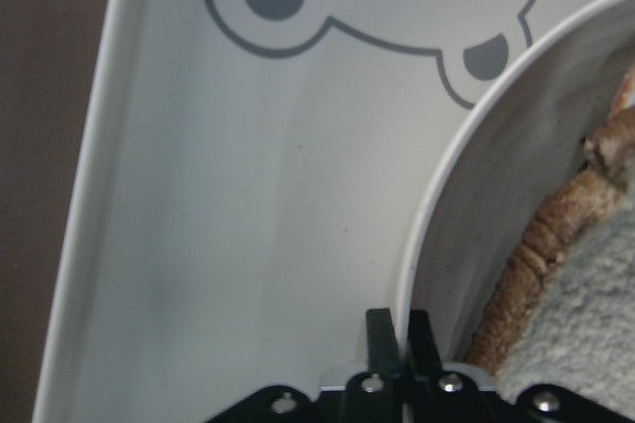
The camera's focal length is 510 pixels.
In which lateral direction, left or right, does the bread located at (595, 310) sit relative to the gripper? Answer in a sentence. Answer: Measured against the claw, the bread located at (595, 310) lies right.
